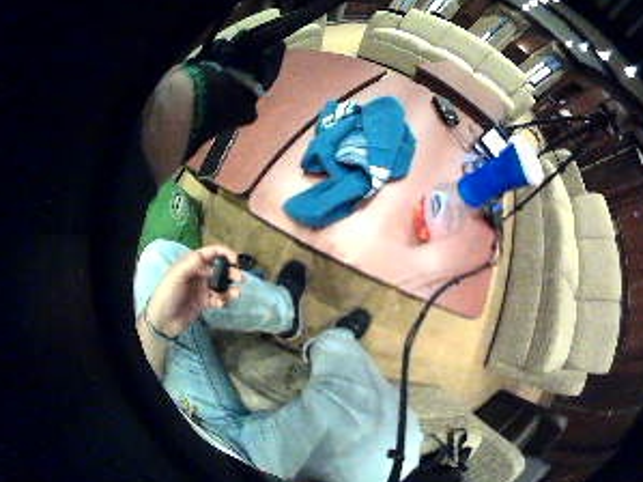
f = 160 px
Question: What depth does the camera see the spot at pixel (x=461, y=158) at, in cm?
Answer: 34.7 cm

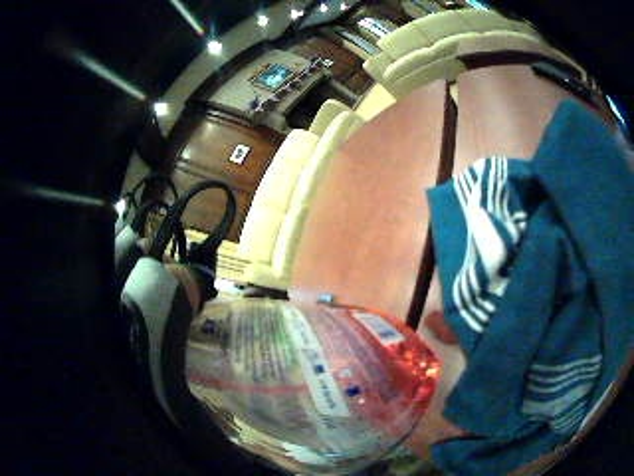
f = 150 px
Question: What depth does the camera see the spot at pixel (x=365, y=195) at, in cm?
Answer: 29.1 cm

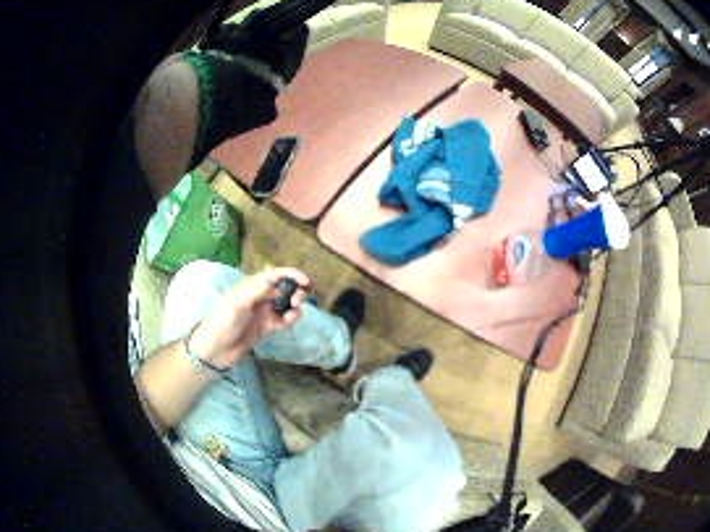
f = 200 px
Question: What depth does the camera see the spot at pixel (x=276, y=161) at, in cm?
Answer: 40.4 cm

